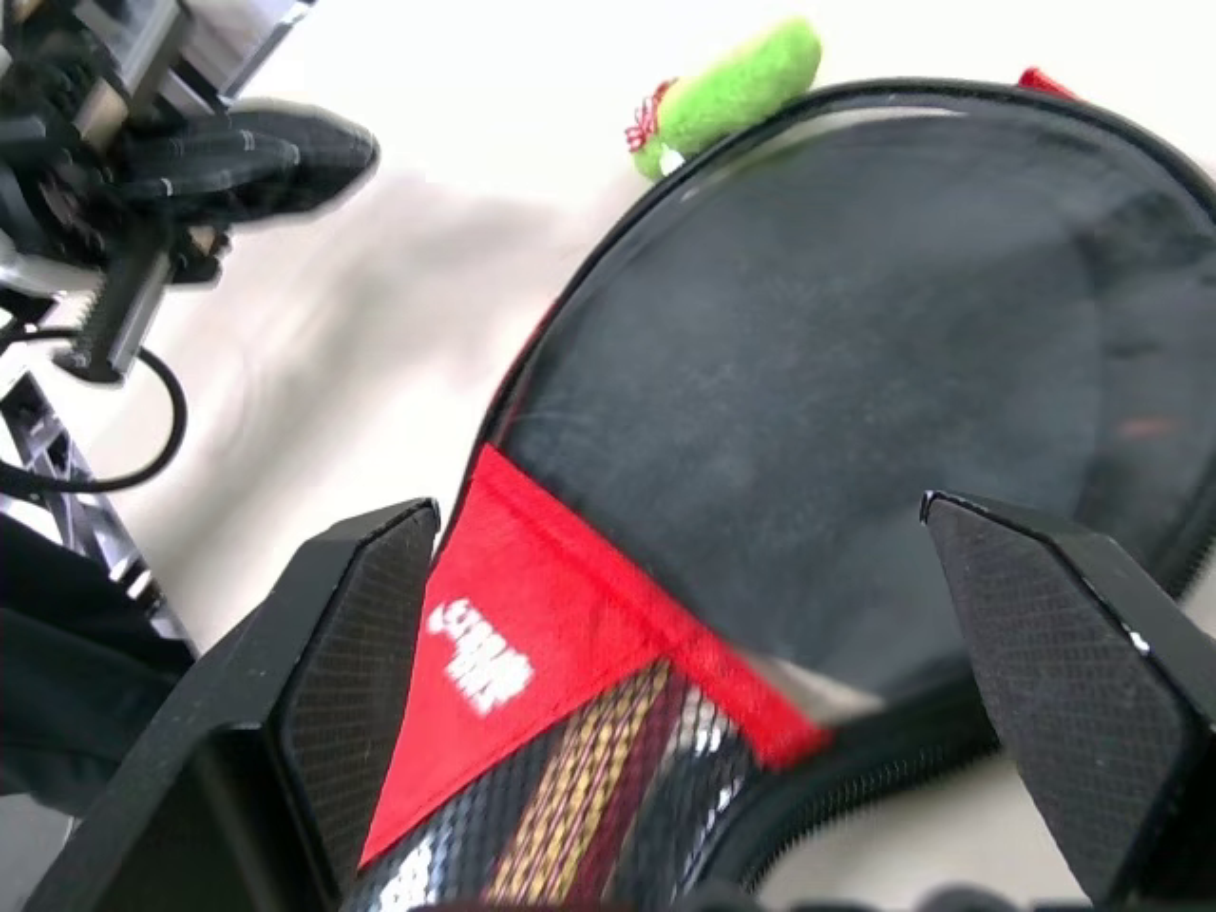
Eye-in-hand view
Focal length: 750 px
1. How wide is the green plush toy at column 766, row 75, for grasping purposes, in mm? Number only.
20
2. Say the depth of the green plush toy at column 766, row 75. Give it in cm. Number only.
22
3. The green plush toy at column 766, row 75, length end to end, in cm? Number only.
7
